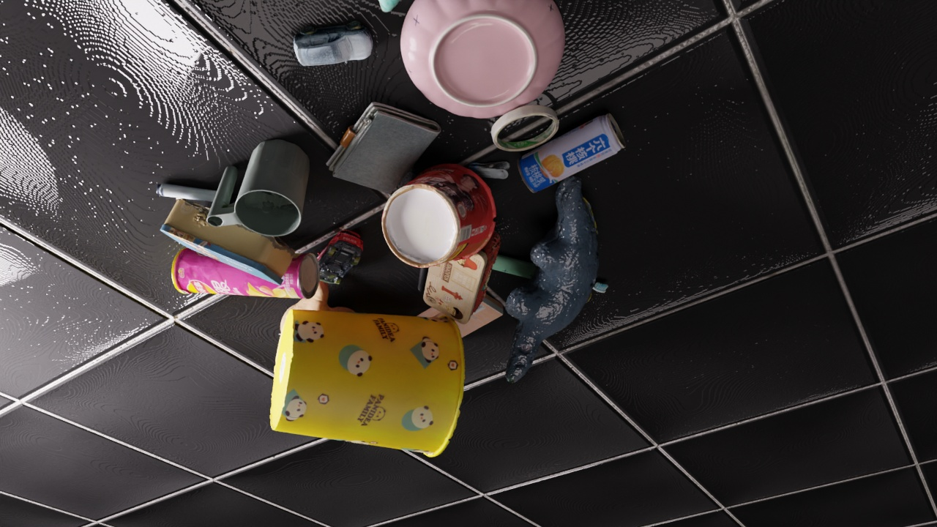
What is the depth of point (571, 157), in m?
0.86
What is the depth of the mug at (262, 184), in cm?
88.7
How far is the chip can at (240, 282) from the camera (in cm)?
101.2
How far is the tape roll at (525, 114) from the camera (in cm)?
85.7
